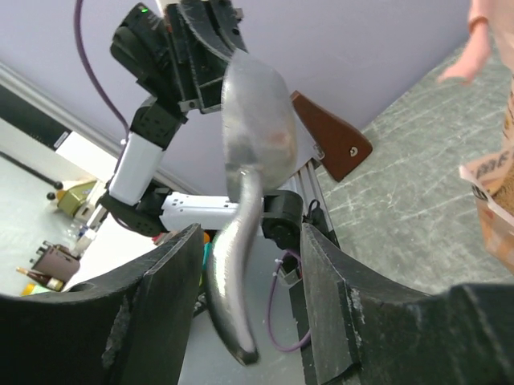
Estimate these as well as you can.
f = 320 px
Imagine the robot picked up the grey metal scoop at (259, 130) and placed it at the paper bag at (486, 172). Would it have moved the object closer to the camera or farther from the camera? farther
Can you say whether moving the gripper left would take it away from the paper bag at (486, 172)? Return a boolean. True
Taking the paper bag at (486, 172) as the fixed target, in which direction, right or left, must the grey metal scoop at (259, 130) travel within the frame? right
